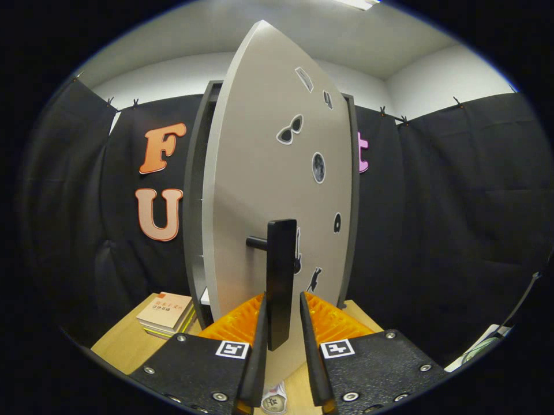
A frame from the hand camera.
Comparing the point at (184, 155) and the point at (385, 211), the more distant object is the point at (385, 211).
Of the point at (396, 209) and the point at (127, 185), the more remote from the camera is the point at (396, 209).
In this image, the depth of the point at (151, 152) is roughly 80 centimetres.
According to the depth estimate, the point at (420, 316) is 72 centimetres from the camera.
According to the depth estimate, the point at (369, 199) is 98 centimetres from the camera.
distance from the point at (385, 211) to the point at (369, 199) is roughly 14 centimetres
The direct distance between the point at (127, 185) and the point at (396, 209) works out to 156 centimetres.
